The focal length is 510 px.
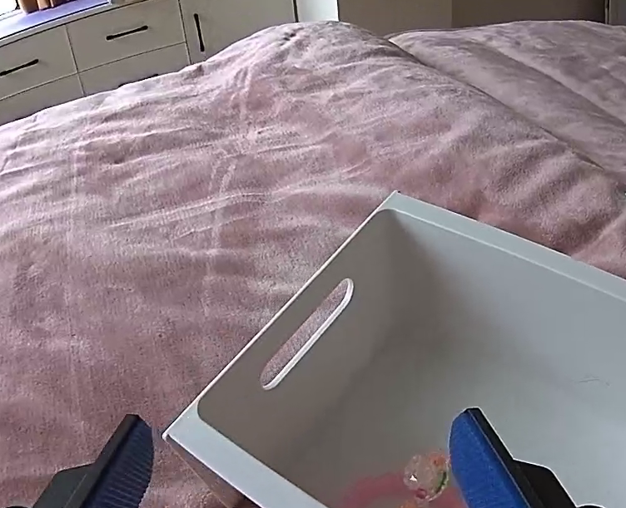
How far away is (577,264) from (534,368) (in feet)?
0.27

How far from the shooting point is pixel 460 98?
49.5 centimetres

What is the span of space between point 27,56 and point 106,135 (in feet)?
3.48

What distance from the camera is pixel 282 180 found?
1.584ft

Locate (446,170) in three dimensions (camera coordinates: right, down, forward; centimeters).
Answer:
(11.4, -7.2, 42.3)

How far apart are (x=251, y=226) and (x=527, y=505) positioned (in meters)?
0.38

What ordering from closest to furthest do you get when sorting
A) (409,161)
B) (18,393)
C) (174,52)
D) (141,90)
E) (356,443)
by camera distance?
(356,443) → (18,393) → (409,161) → (141,90) → (174,52)

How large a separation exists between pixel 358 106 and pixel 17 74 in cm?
131.8

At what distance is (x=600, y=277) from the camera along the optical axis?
229mm

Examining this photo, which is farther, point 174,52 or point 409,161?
point 174,52

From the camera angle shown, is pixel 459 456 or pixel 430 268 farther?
pixel 430 268

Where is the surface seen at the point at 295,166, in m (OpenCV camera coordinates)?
(-0.017, -0.085, 0.496)

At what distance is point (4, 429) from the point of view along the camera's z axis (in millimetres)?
292

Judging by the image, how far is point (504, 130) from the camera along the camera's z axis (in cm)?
44.5

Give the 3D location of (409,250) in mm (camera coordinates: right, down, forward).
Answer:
(57, -2, 300)

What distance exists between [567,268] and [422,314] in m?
0.11

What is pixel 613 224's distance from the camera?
0.35 metres

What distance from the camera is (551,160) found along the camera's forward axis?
40.8cm

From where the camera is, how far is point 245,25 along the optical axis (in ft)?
5.05

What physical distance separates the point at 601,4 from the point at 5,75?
2.21 metres

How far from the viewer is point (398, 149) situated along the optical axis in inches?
18.18

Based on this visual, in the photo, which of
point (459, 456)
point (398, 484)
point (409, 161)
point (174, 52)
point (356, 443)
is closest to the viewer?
point (459, 456)

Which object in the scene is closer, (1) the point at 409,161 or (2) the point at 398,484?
(2) the point at 398,484
